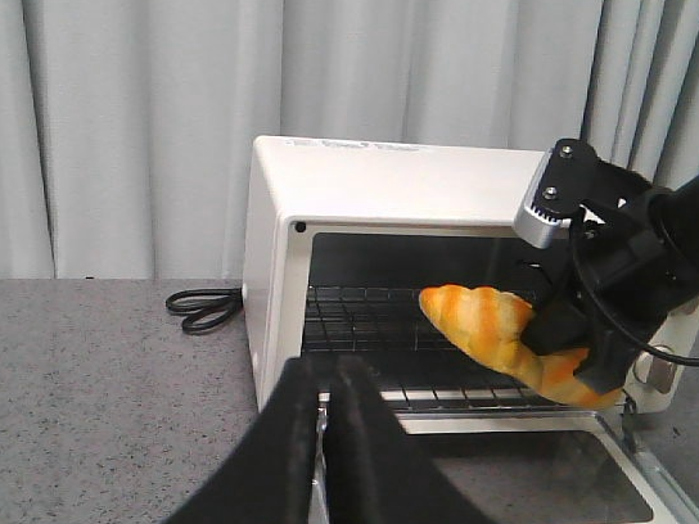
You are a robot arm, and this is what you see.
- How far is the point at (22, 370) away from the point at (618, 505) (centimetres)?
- approximately 49.8 centimeters
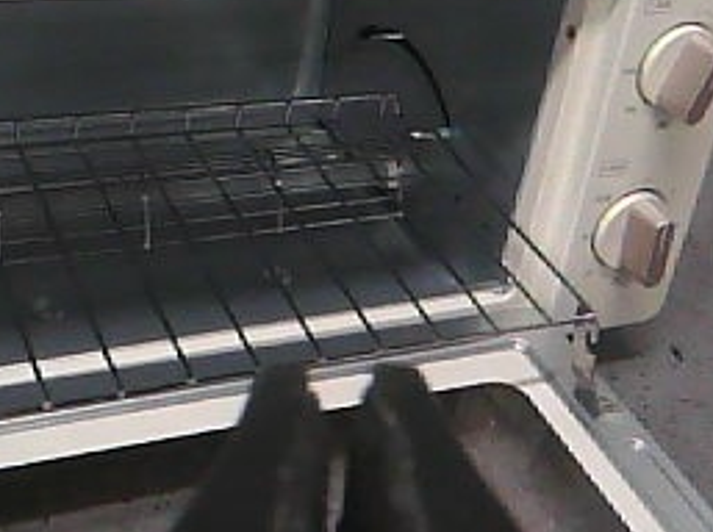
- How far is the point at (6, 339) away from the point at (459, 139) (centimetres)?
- approximately 21.4 centimeters
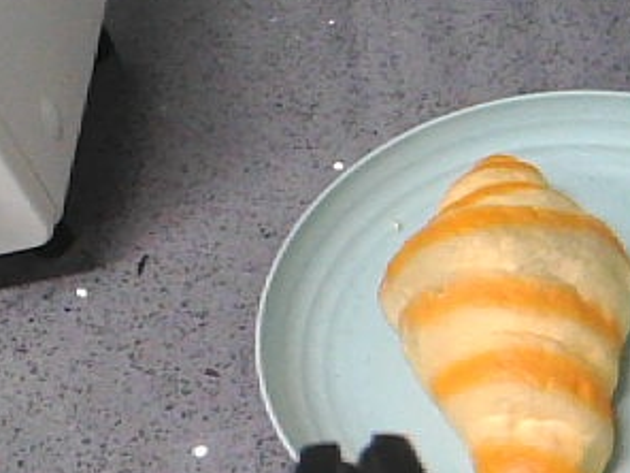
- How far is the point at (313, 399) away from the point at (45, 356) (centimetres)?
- approximately 12.3 centimeters
